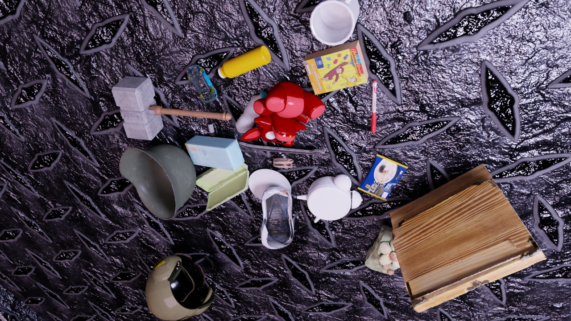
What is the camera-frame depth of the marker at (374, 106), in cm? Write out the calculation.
Opposite edges: (374, 80), (373, 133)
Physical span across the view ≈ 13.1 cm
Span in the image = √((374 − 373)² + (133 − 80)²) = 53 px
Focal length ≈ 410 px
Distance from the camera = focal length × physical span ÷ span in the image = 410 × 13.1 ÷ 53 = 101.3 cm
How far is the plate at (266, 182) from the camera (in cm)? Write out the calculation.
Opposite edges: (248, 184), (290, 184)
Physical span across the view ≈ 12.8 cm
Span in the image = 290 − 248 = 42 px
Distance from the camera = focal length × physical span ÷ span in the image = 410 × 12.8 ÷ 42 = 125.0 cm
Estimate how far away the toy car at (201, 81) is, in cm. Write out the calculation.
Opposite edges: (192, 65), (212, 101)
Physical span across the view ≈ 10.9 cm
Span in the image = √((212 − 192)² + (101 − 65)²) = 41 px
Distance from the camera = focal length × physical span ÷ span in the image = 410 × 10.9 ÷ 41 = 109.0 cm
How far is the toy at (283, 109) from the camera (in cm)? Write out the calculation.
Opposite edges: (295, 83), (242, 140)
Physical span across the view ≈ 19.8 cm
Span in the image = √((295 − 242)² + (140 − 83)²) = 78 px
Distance from the camera = focal length × physical span ÷ span in the image = 410 × 19.8 ÷ 78 = 104.1 cm
